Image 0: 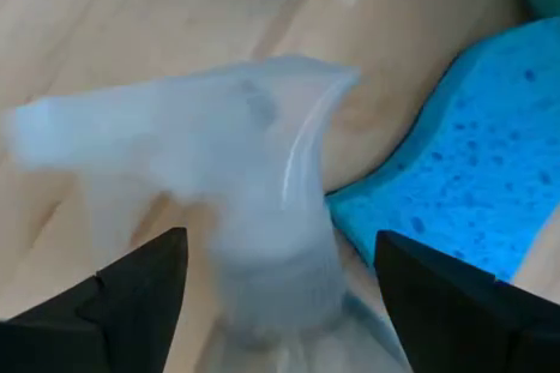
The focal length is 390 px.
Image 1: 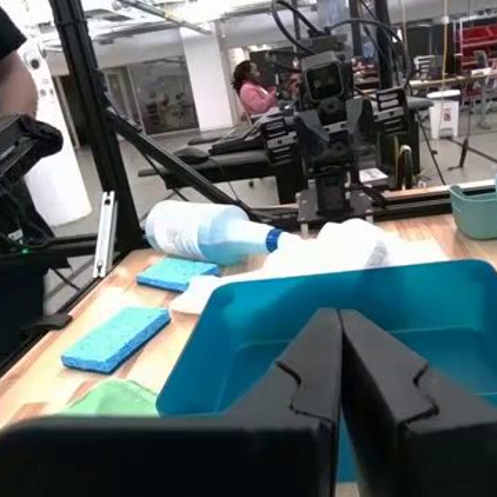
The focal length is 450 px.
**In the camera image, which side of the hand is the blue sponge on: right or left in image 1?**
left

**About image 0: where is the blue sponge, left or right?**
right

